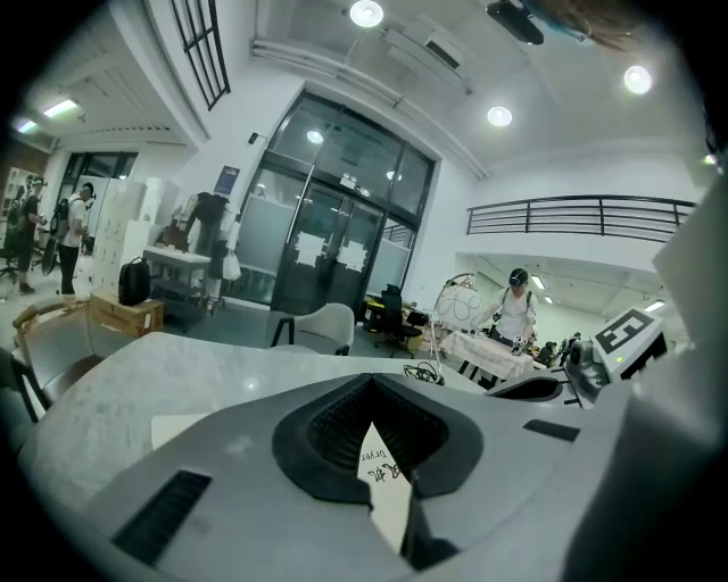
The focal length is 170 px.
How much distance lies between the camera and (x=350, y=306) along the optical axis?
3.473 m

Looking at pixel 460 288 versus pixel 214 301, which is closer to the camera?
pixel 460 288

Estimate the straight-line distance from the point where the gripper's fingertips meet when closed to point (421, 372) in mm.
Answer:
524

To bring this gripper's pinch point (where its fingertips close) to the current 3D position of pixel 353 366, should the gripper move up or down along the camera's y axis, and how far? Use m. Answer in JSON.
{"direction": "down", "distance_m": 0.206}

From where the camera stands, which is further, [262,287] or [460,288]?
[262,287]

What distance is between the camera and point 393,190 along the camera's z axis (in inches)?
134.28

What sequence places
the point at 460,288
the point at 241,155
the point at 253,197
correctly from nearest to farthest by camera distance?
the point at 460,288 < the point at 241,155 < the point at 253,197

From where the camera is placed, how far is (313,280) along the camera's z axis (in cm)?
307.4

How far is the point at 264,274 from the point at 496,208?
17.094ft

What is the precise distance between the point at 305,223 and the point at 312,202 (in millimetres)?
393

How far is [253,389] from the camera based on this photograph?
30.9 centimetres

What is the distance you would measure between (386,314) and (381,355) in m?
0.661

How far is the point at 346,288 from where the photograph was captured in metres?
3.366

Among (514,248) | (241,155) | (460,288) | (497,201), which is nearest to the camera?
(460,288)

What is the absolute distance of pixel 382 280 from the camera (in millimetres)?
3694

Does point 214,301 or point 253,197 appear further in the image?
point 253,197

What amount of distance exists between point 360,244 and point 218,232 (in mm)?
2378

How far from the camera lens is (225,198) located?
1.832 m

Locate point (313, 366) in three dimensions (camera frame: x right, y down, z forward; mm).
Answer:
(-168, 231, 486)

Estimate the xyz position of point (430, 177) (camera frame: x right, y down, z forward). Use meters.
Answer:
(1.540, -2.823, 3.711)

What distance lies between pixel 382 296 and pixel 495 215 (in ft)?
11.213

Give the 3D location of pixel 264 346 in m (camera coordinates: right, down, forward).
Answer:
(-1.173, 0.625, 1.723)

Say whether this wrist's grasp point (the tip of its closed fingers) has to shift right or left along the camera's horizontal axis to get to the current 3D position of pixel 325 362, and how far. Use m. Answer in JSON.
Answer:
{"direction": "left", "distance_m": 0.148}

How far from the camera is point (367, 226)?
3.318 meters

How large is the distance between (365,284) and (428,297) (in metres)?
1.529

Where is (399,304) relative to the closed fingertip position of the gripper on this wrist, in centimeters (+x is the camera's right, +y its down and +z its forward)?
(53.3, 17.6, 284.2)

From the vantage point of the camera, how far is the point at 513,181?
2967 millimetres
